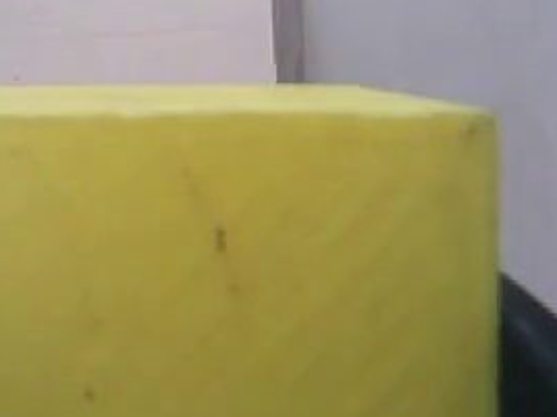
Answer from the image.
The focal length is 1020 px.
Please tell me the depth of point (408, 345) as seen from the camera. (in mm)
91 mm
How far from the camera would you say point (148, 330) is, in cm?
8.6 cm
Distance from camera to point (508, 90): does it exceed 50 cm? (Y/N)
N
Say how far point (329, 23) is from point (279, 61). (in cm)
7.0 cm
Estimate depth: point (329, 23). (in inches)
11.3 in
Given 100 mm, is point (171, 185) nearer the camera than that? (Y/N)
Y
